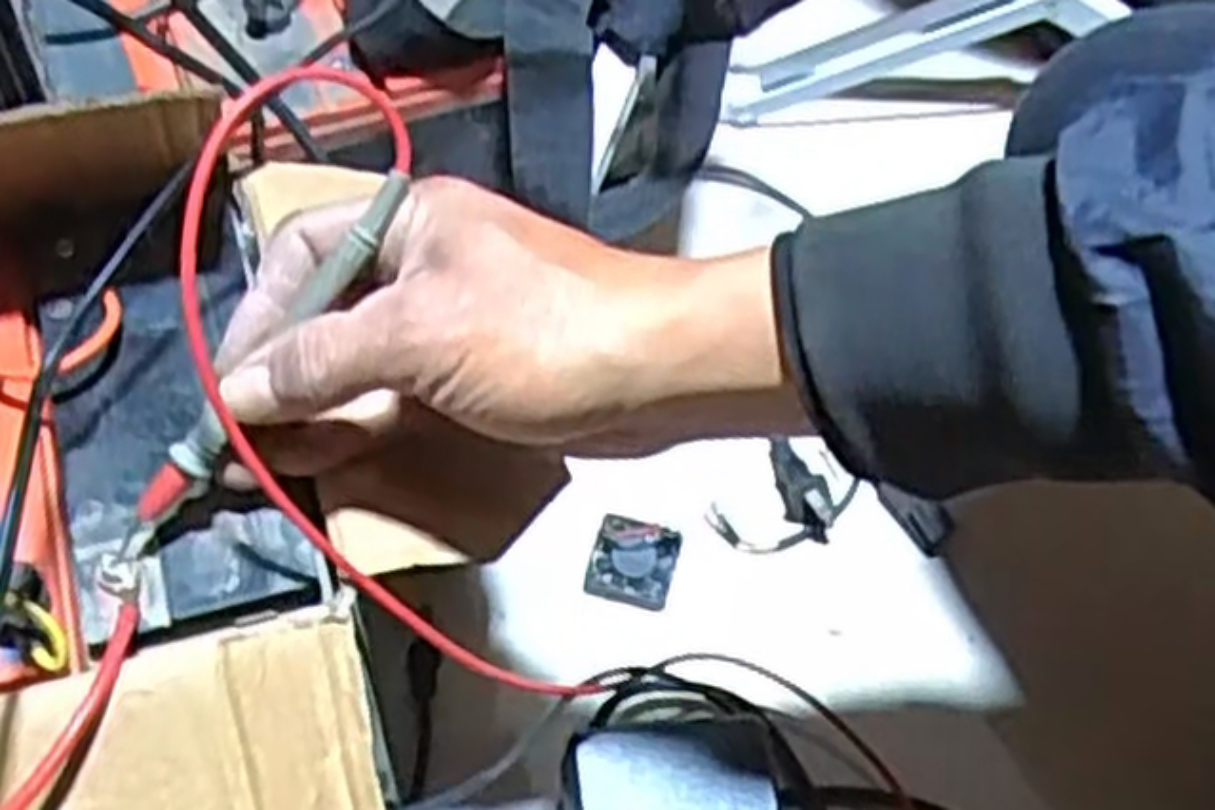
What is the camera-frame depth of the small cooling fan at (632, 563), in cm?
66.1
